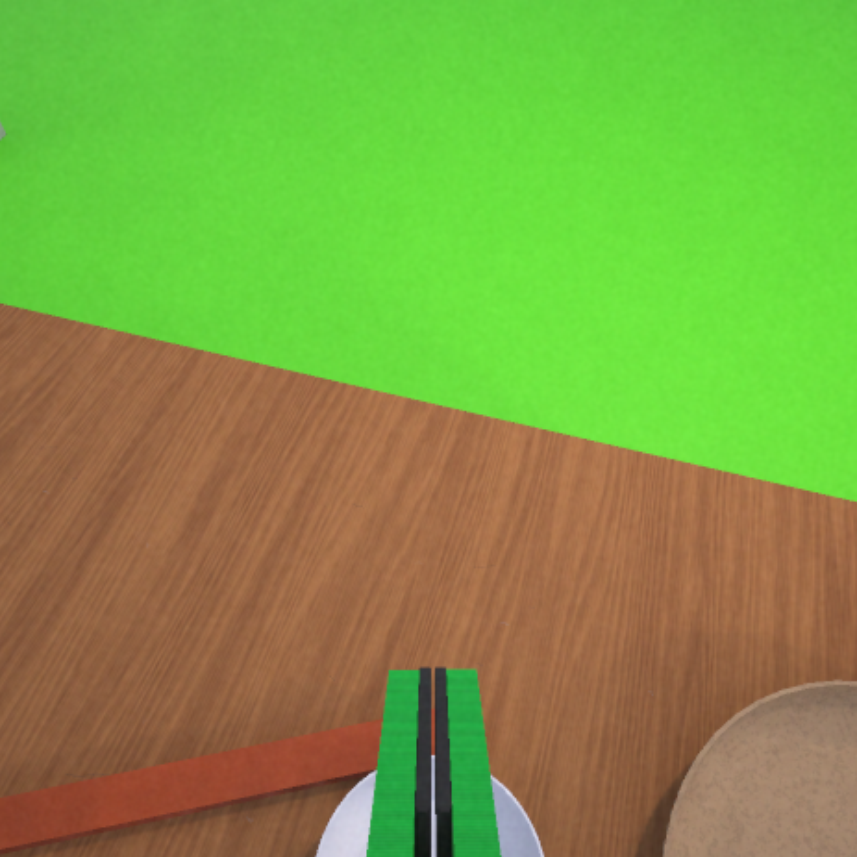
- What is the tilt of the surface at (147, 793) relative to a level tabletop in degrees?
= 0
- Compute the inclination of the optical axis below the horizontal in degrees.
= 54
